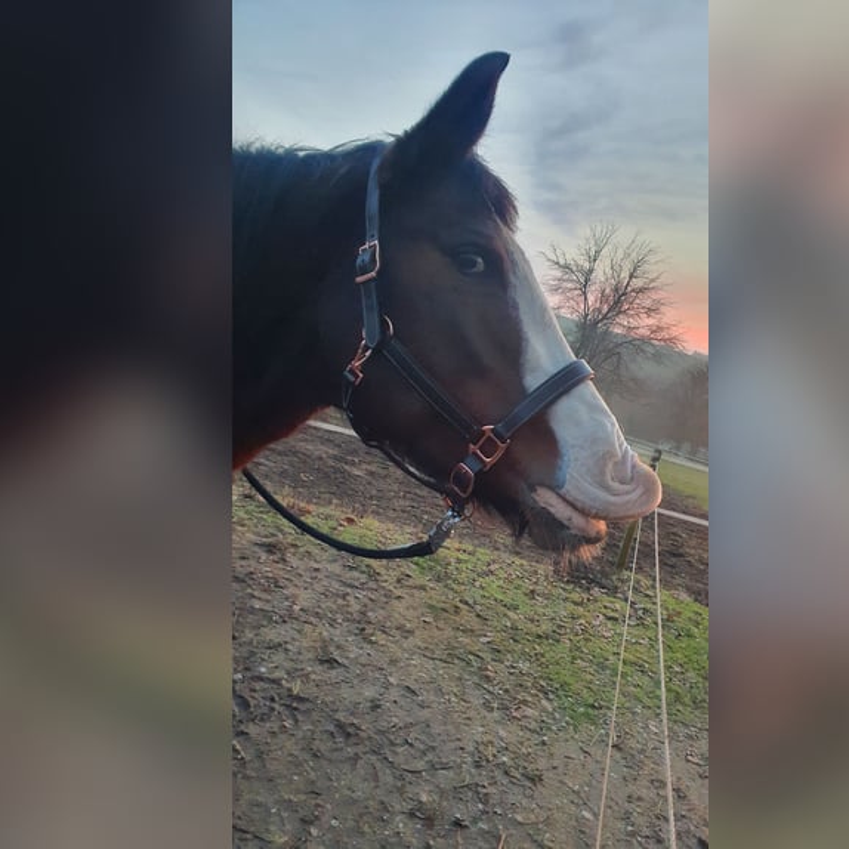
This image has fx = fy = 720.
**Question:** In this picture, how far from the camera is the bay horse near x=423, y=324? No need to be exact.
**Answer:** 0.96 m

